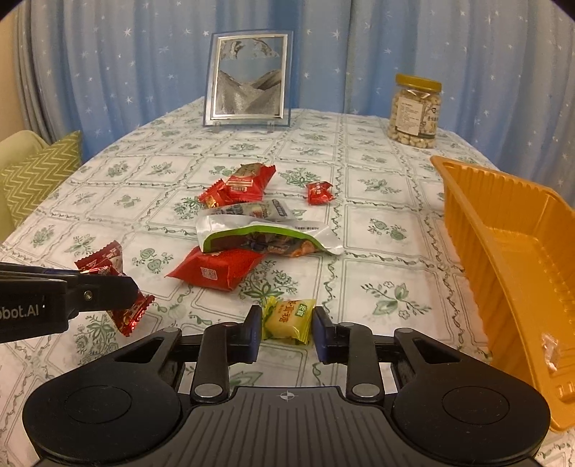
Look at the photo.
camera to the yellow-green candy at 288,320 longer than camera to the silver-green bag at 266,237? no
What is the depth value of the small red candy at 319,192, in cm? 27.4
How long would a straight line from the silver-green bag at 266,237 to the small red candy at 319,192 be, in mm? 106
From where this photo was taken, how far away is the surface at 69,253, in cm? 21.7
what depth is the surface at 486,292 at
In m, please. 0.149
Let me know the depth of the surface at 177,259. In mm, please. 214
